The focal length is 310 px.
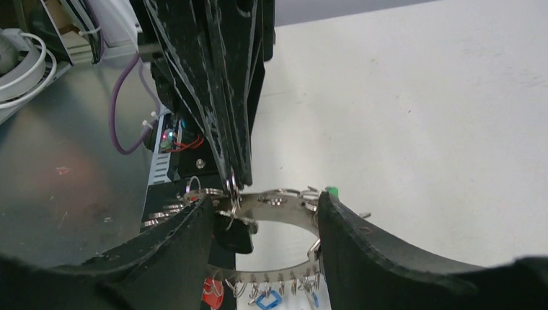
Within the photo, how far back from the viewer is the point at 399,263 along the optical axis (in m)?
0.069

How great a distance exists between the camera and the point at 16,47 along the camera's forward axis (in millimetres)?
628

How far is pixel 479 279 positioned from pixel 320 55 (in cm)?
58.0

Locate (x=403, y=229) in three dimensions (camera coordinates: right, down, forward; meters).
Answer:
(0.151, 0.087, 0.362)

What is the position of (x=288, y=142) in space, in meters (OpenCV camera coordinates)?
(0.021, -0.018, 0.464)

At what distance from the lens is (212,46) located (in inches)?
4.99

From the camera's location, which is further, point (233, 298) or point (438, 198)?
point (438, 198)

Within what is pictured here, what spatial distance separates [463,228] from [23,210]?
0.591 metres

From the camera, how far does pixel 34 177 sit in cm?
47.9

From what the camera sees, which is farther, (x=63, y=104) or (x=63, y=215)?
(x=63, y=104)

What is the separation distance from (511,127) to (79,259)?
1.980 ft

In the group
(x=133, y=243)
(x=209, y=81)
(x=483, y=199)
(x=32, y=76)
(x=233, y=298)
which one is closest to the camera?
(x=133, y=243)

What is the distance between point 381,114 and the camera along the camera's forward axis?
1.563 ft

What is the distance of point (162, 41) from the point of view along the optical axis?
6.07 inches

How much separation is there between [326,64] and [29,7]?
1.904 feet

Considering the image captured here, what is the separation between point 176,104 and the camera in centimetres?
40.3

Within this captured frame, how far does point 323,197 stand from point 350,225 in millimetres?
36

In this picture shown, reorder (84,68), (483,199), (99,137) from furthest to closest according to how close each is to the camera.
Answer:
1. (84,68)
2. (99,137)
3. (483,199)

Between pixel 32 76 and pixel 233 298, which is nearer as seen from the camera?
pixel 233 298

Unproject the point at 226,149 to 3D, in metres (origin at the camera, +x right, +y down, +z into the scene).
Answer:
(-0.021, -0.002, 0.138)

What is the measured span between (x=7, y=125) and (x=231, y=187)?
639 mm

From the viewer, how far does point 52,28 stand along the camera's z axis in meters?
0.606

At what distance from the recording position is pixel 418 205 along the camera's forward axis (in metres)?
0.379
